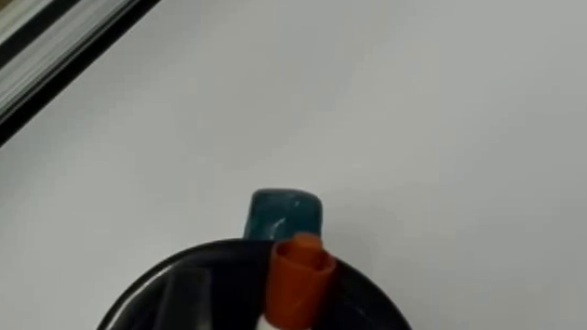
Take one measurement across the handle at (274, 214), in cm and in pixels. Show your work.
True size ~ 2.5 cm
Opposite edges: (248, 214), (322, 214)
Size in the image = 322 - 248 = 74 px
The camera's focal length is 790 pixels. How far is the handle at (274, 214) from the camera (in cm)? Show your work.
Distance from the camera = focal length * true size / size in the image = 790 * 2.5 / 74 = 26.7 cm
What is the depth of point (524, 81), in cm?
39.0
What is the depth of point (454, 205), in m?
0.361
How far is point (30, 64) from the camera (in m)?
0.356
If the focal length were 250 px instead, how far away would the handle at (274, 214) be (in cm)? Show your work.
Distance from the camera = focal length * true size / size in the image = 250 * 2.5 / 74 = 8.4 cm
